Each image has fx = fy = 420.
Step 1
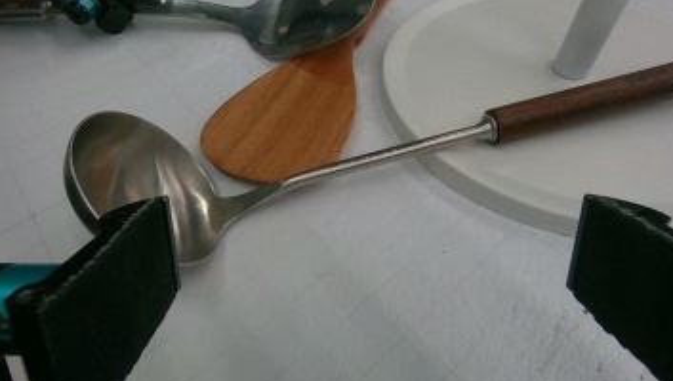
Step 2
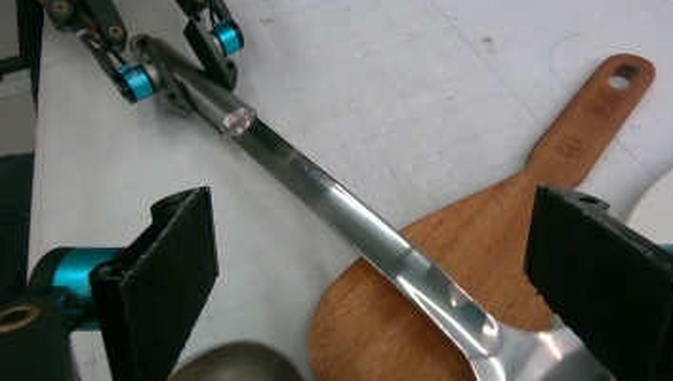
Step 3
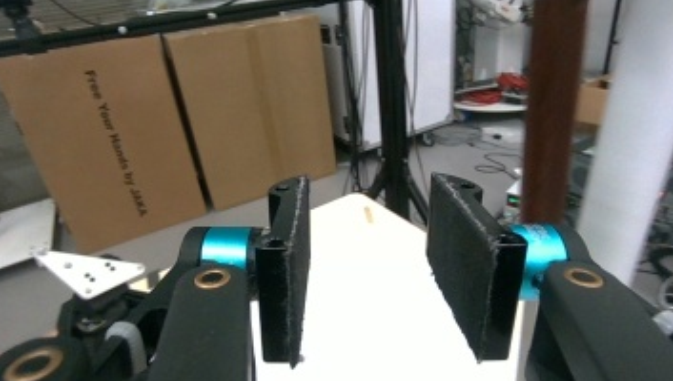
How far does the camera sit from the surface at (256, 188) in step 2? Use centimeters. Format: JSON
{"answer_cm": 19.7}
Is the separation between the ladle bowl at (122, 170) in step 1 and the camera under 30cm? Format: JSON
{"answer": true}
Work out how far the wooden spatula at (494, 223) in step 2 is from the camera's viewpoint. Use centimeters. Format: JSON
{"answer_cm": 16.9}
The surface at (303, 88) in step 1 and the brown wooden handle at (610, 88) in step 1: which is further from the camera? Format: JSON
{"answer": "surface at (303, 88) in step 1"}
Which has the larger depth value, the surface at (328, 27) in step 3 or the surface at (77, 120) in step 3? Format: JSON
{"answer": "surface at (328, 27) in step 3"}
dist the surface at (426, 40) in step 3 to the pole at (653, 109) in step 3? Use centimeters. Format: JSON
{"answer_cm": 256.9}
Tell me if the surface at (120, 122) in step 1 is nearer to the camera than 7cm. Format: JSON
{"answer": false}
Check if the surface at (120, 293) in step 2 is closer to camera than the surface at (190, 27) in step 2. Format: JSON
{"answer": true}
